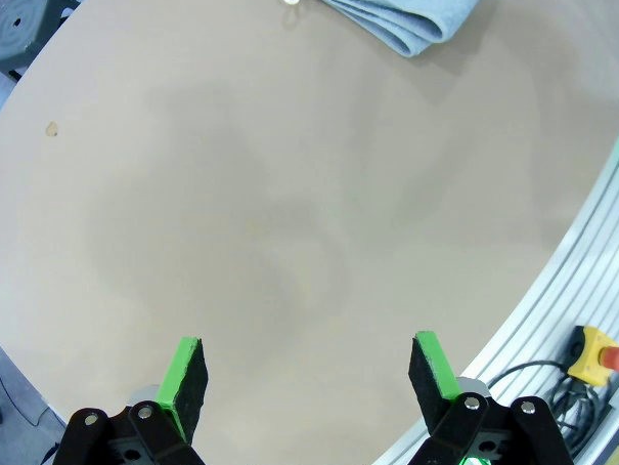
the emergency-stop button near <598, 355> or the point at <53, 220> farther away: emergency-stop button near <598, 355>
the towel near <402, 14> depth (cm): 32.5
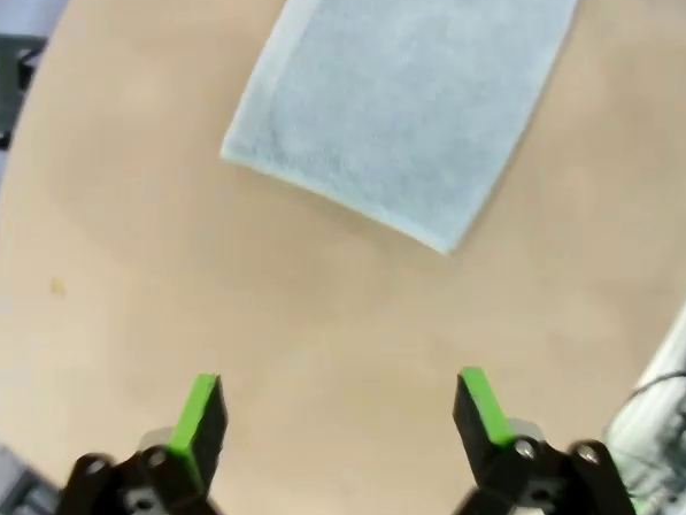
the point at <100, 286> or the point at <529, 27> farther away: point at <100, 286>
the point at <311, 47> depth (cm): 25.3
